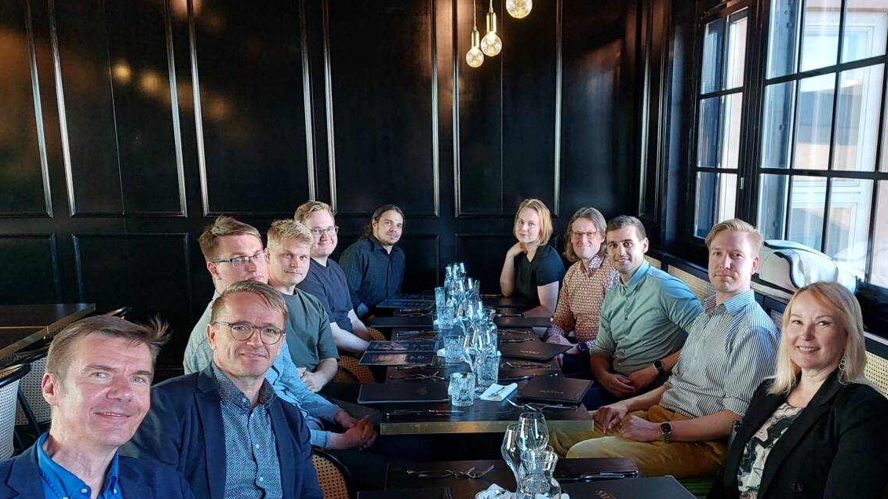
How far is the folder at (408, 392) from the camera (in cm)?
310.2
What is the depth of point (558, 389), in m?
3.25
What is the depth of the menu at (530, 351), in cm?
387.1
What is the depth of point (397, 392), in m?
3.09
